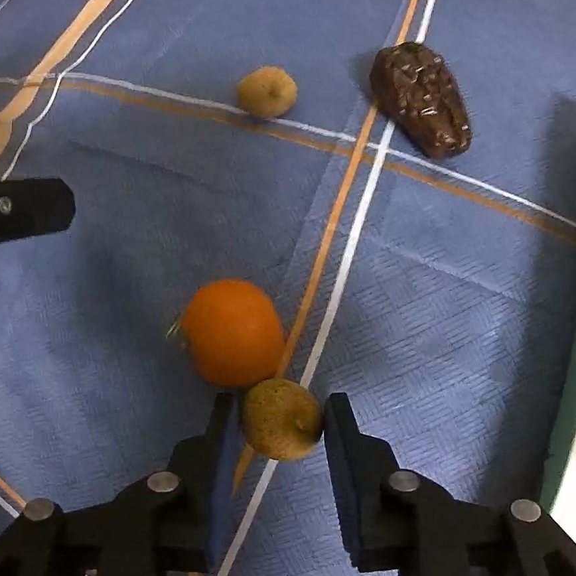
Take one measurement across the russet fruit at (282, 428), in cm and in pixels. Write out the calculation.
Actual span ~ 2.6 cm
Edges: (278, 377), (285, 461)
Apparent span = sqrt((285 - 278)**2 + (461 - 377)**2) = 84 px
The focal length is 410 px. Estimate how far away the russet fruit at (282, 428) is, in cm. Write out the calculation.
Distance from the camera = focal length * actual span / apparent span = 410 * 2.6 / 84 = 12.7 cm
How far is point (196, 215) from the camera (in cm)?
16.8
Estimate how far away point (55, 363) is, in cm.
16.0
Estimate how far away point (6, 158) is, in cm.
20.1
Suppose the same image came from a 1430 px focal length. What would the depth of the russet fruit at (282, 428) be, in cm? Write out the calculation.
Distance from the camera = focal length * actual span / apparent span = 1430 * 2.6 / 84 = 44.3 cm
